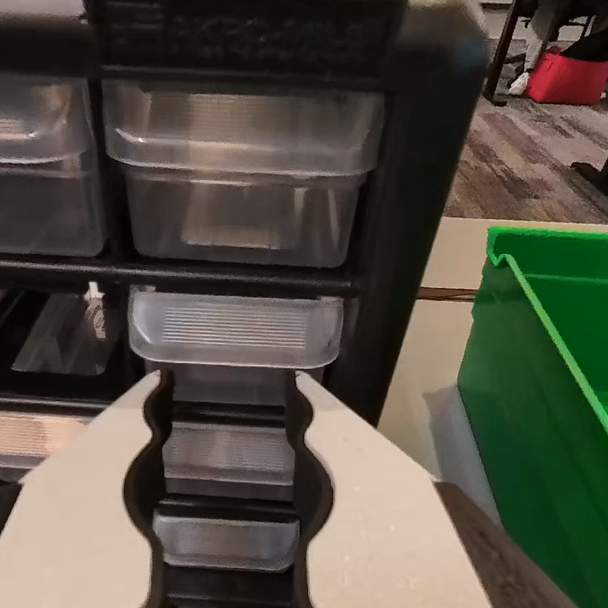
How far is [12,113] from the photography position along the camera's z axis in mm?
106

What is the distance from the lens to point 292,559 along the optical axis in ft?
0.596

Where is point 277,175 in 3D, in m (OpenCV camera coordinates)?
(-0.007, -0.024, 0.116)

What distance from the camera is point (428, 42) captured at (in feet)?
0.339

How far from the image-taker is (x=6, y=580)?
63 mm

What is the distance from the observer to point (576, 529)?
202 millimetres

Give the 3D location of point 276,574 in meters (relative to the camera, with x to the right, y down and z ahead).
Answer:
(-0.012, 0.116, 0.205)

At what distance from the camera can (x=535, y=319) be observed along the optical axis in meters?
0.260

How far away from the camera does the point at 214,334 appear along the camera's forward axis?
134mm

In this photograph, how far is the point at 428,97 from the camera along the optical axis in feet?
0.354

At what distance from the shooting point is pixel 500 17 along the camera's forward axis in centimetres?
568.6
